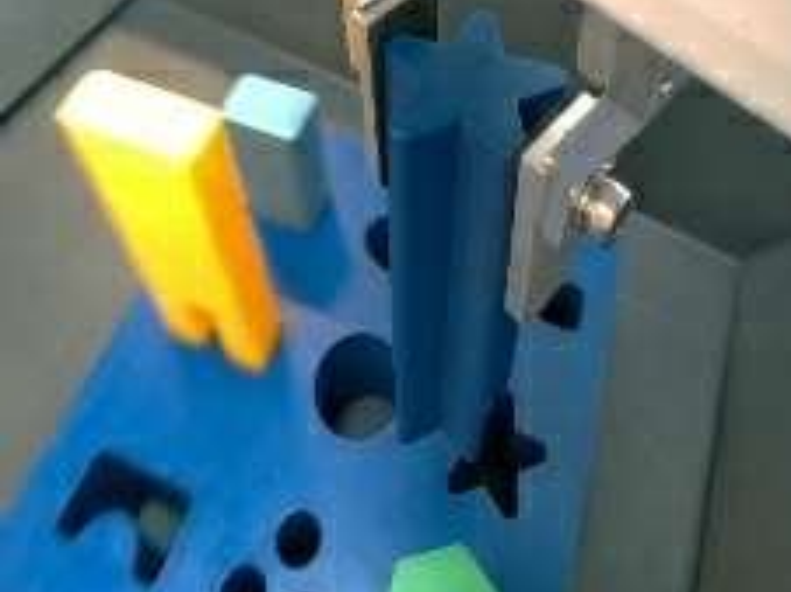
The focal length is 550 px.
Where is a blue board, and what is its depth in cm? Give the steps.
Position in the image: (232, 450)
Endpoints: (97, 369), (569, 565)
Apparent size = √((569 − 97)² + (565 − 369)²) = 511 px
Real size ≈ 22.6 cm
Distance from the camera = focal length × real size ÷ apparent size = 550 × 22.6 ÷ 511 = 24.3 cm
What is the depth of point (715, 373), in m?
0.320
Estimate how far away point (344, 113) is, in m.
0.409
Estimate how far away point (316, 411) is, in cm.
25.2
